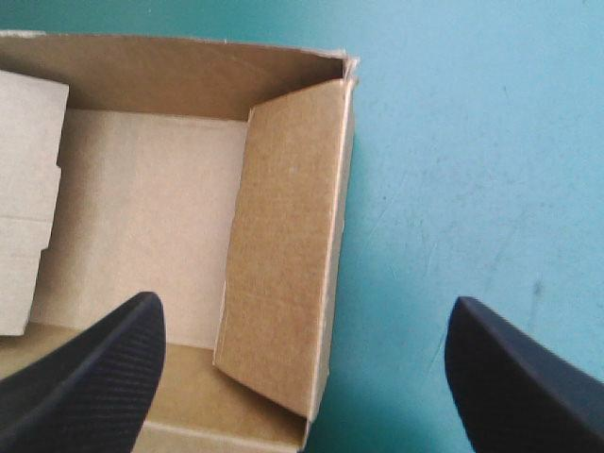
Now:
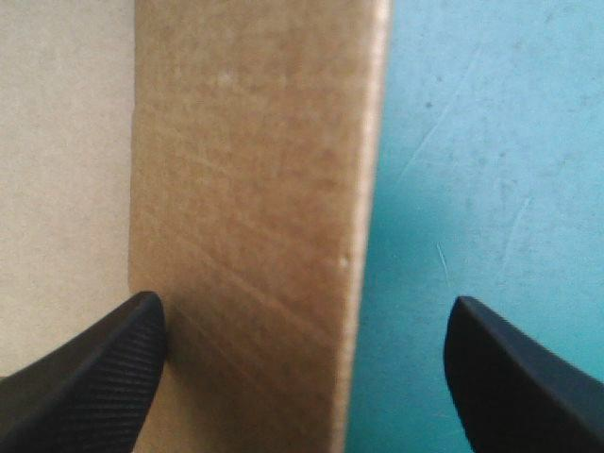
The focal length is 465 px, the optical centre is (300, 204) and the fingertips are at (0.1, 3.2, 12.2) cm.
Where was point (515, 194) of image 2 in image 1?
[429, 241]
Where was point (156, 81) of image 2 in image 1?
[256, 175]
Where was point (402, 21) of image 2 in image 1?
[371, 161]
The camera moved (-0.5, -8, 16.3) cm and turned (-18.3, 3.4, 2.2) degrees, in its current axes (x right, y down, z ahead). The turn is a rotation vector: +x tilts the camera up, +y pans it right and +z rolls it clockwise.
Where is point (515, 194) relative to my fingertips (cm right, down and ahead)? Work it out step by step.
Same point in image 1: (429, 241)
Lens distortion: small
Corrected for the turn = (429, 241) rotated by (18.3, -3.4, -2.2) degrees = (401, 86)
Disparity in x = 401 - 515 = -114 px
Pixels from centre = 401 - 300 = 101 px
Depth = (focal length × move right - pixels from centre × move ahead) / disparity = (465 × (-0.5) - 101 × 16.3) / (-114) = (-232.5 - 1646.3) / (-114) = -1878.8 / (-114) = 16.5 cm
Right of the camera = (x - centre x) × depth / focal length = (515 - 300) × 16.5 / 465 = 7.6 cm
Down from the camera = (y - centre y) × depth / focal length = (194 - 204) × 16.5 / 465 = -0.4 cm
From the fingertips = (right, down, depth) - fingertips = (7.6, -0.4, 16.5) - (0.1, 3.2, 12.2) = (7.5, -3.6, 4.3) cm
Between the fingers? no
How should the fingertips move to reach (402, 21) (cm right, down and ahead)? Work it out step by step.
Same point in image 1: (371, 161)
Lens distortion: small
Corrected for the turn = (371, 161) rotated by (18.3, -3.4, -2.2) degrees = (343, -1)
Disparity in x = 343 - 402 = -59 px
Pixels from centre = 343 - 300 = 43 px
Depth = (focal length × move right - pixels from centre × move ahead) / disparity = (465 × (-0.5) - 43 × 16.3) / (-59) = (-232.5 - 700.9) / (-59) = -933.4 / (-59) = 15.8 cm
Right of the camera = (x - centre x) × depth / focal length = (402 - 300) × 15.8 / 465 = 3.5 cm
Down from the camera = (y - centre y) × depth / focal length = (21 - 204) × 15.8 / 465 = -6.2 cm
From the fingertips = (right, down, depth) - fingertips = (3.5, -6.2, 15.8) - (0.1, 3.2, 12.2) = (3.4, -9.4, 3.6) cm
Between the fingers? no
